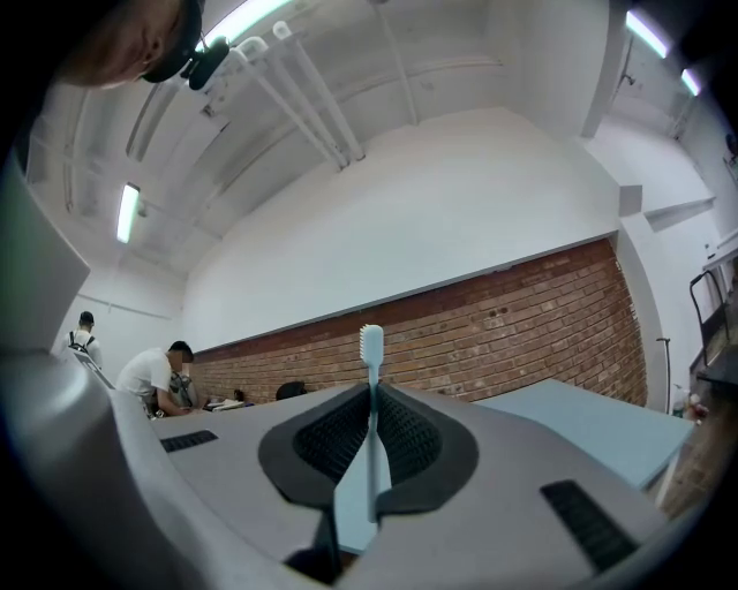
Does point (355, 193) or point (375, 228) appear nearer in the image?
point (375, 228)

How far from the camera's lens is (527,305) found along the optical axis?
2.674 ft

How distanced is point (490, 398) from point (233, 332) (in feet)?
7.378

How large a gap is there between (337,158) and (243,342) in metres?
2.173

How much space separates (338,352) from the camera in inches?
47.12

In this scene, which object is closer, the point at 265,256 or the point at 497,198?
the point at 497,198

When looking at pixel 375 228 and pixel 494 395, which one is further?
pixel 375 228

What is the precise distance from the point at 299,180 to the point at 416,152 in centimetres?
137.9

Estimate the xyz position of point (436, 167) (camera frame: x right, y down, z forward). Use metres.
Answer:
(0.501, -0.981, 1.114)

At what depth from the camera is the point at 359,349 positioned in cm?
114.4

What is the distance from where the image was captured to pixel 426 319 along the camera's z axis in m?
1.028

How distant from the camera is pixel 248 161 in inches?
57.24

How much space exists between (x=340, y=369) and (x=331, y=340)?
0.218 metres

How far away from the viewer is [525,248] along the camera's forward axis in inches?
30.32

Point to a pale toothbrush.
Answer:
(371,415)

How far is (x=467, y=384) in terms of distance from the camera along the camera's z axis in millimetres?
846

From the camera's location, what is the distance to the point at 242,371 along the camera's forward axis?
5.152ft

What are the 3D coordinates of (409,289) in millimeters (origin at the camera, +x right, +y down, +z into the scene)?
(220, -32, 970)
